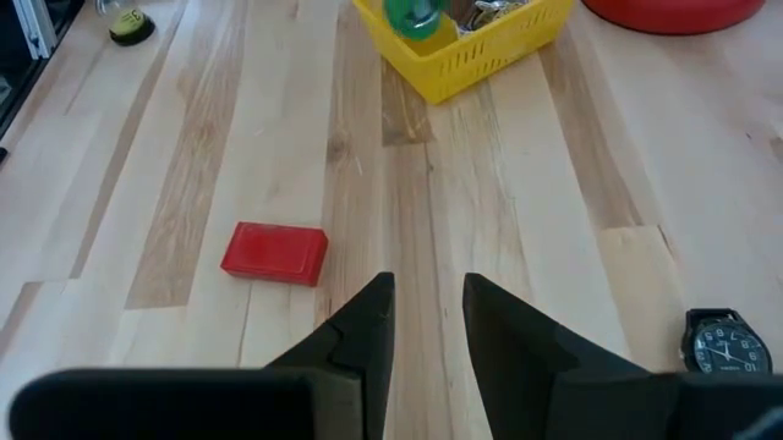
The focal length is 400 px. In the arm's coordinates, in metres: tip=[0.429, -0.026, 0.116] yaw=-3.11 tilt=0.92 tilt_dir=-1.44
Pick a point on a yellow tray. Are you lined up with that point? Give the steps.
Yellow tray: at (442, 69)
Where the gripper would land if it went straight down: (443, 376)
Offset right in the image ≈ 0.014 m
Offset up in the image ≈ 0.191 m
Image right, in the arm's axes = (cos(yaw), sin(yaw)) = (cos(-3.11), sin(-3.11)) = (-1.000, -0.032)
Image up, in the arm's axes = (-sin(yaw), cos(yaw)) = (0.032, -1.000)
Move = offset right × image right + offset up × image up = 0.014 × (-1.000, -0.032) + 0.191 × (0.032, -1.000) = (-0.008, -0.191) m
Target = tip + move = (0.429, -0.026) + (-0.008, -0.191) = (0.421, -0.217) m
Length of the move = √((-0.008)² + (-0.191)²) = 0.191 m
Lined up (within 0.02 m)? 0.191 ≥ 0.02, so no
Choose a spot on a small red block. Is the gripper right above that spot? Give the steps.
Small red block: at (275, 252)
Where the gripper would land if it went straight down: (443, 376)
Offset right in the image ≈ -0.100 m
Offset up in the image ≈ 0.074 m
Image right, in the arm's axes = (cos(yaw), sin(yaw)) = (cos(-3.11), sin(-3.11)) = (-1.000, -0.032)
Image up, in the arm's axes = (-sin(yaw), cos(yaw)) = (0.032, -1.000)
Move = offset right × image right + offset up × image up = -0.100 × (-1.000, -0.032) + 0.074 × (0.032, -1.000) = (0.102, -0.071) m
Target = tip + move = (0.429, -0.026) + (0.102, -0.071) = (0.531, -0.097) m
Length of the move = √(0.102² + (-0.071)²) = 0.124 m
Lined up (within 0.02 m)? 0.124 ≥ 0.02, so no
